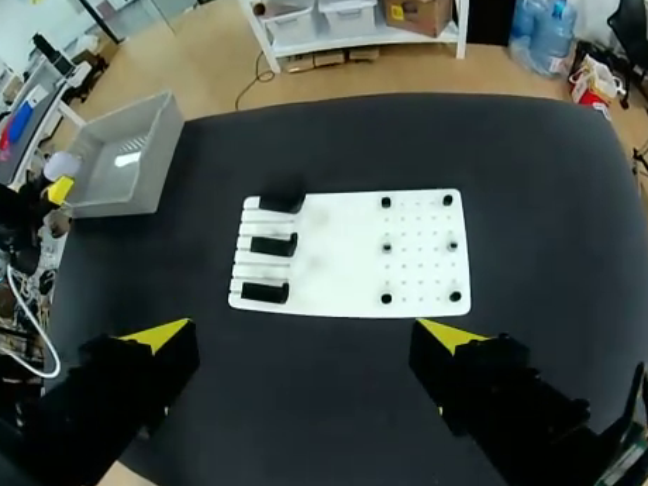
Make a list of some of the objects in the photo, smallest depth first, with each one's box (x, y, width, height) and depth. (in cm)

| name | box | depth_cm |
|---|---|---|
| white pegboard | [228, 189, 243, 129] | 34.1 |
| gray plastic bin | [68, 93, 115, 125] | 57.9 |
| white metal shelf | [272, 21, 187, 37] | 140.2 |
| cardboard box | [348, 46, 32, 16] | 154.0 |
| cardboard box | [314, 49, 33, 19] | 159.2 |
| cardboard box | [96, 32, 24, 31] | 276.7 |

